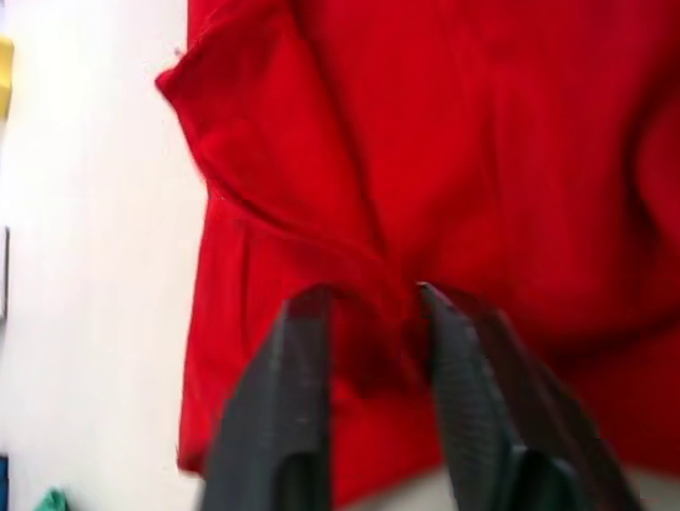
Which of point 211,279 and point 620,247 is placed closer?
point 620,247

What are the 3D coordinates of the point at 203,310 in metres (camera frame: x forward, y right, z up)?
(0.168, -0.047, -0.019)

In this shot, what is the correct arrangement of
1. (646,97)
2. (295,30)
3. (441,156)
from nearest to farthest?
1. (646,97)
2. (441,156)
3. (295,30)

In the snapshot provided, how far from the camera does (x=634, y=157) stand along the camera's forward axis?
0.247 feet

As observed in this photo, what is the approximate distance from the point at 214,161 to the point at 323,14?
0.175ft

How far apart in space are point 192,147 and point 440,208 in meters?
0.092

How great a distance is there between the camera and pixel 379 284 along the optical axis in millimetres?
100

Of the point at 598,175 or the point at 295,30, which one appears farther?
the point at 295,30

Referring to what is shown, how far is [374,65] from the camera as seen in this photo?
0.126m

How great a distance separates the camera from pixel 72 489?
291mm

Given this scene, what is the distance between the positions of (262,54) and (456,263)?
0.091 metres

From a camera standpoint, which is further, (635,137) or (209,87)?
(209,87)

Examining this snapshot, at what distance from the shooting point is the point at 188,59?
15.8 cm

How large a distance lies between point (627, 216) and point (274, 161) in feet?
0.291

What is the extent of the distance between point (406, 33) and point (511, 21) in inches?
1.22

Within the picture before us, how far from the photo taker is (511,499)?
0.201 feet

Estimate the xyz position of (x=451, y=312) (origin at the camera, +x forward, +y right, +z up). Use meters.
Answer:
(0.078, 0.017, -0.009)

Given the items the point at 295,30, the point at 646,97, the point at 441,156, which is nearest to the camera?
the point at 646,97

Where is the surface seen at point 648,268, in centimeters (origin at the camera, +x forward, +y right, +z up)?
(7.4, 4.6, -0.2)

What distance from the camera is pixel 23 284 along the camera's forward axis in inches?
18.73

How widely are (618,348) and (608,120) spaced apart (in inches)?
1.40

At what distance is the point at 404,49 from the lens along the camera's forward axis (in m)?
0.119

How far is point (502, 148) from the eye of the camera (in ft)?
0.305
